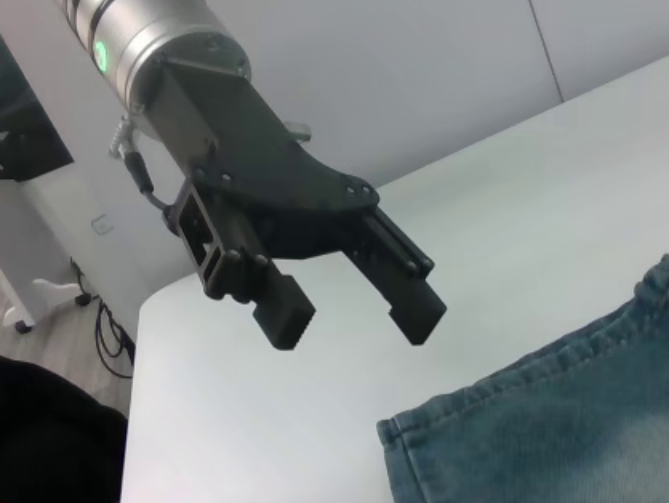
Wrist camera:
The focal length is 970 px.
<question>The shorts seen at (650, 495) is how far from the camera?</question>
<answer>Close to 37.5 cm.</answer>
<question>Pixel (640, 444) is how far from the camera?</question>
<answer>Close to 40.3 cm.</answer>
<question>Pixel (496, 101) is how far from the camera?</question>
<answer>Close to 84.2 cm.</answer>
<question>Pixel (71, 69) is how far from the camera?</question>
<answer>Close to 77.0 cm.</answer>
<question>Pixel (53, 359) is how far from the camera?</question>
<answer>Close to 277.8 cm.</answer>
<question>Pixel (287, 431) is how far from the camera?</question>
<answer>Close to 53.5 cm.</answer>
